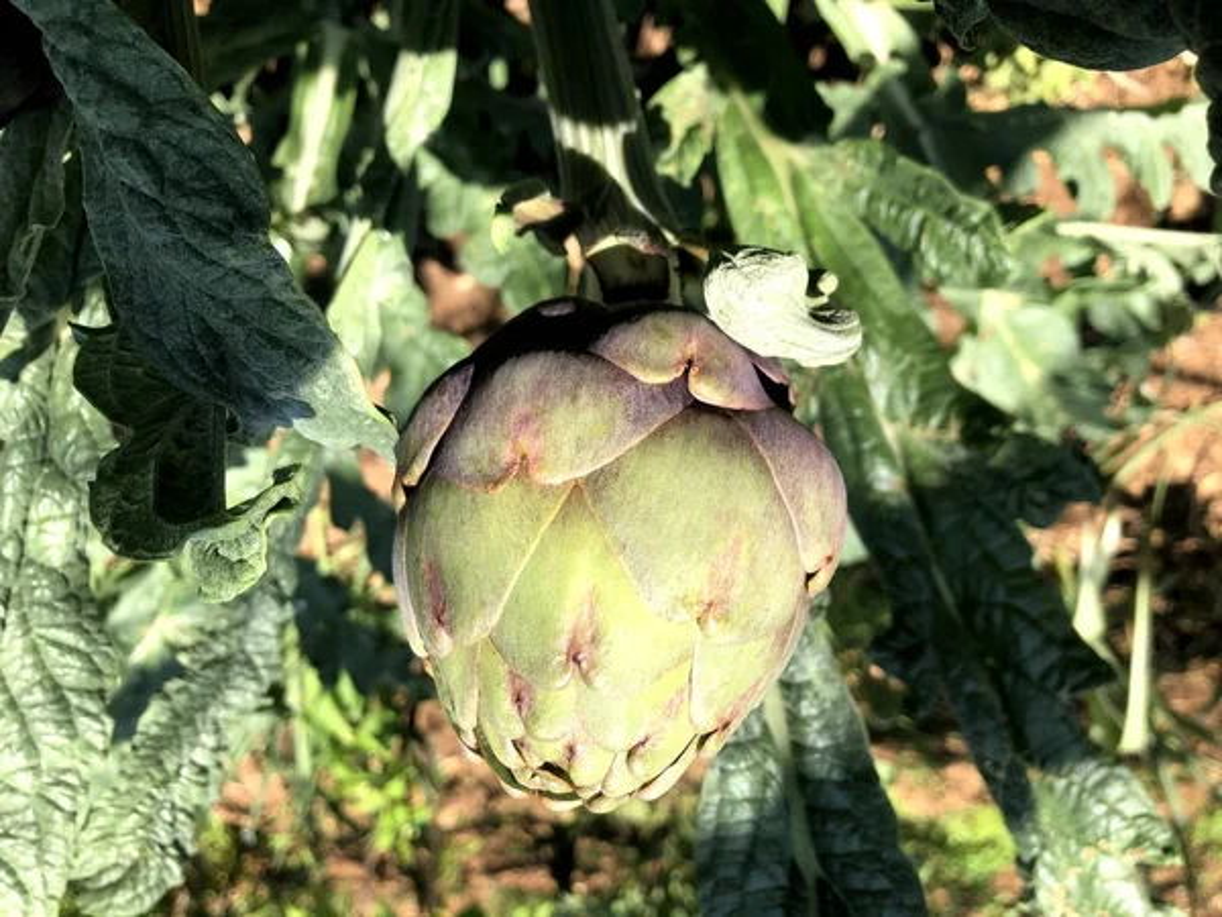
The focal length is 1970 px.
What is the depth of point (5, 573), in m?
0.54
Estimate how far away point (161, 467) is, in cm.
44.5
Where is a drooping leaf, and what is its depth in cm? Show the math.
Location: (925, 494)
Endpoints: (748, 102), (1090, 909)
Apparent span = √((1090 - 748)² + (909 - 102)²) = 876 px
Physical span ≈ 27.0 cm
Distance = focal length × physical span / apparent span = 1970 × 27.0 / 876 = 60.7 cm
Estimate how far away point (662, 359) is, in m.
0.44
